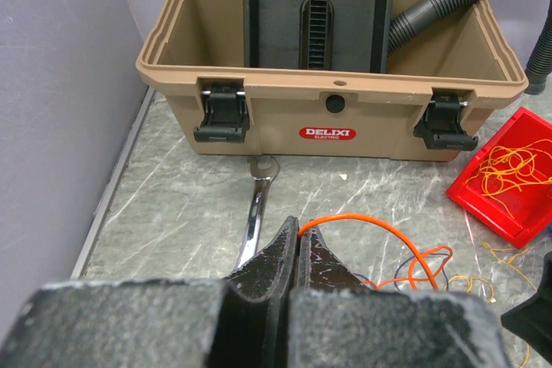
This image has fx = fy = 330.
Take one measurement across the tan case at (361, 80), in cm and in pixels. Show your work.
Real size ≈ 42.9 cm
Opposite edges: (143, 80), (526, 80)
Apparent size = 526 − 143 = 383 px
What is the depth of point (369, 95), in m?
0.36
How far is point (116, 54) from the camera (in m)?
0.53
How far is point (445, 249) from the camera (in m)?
0.45
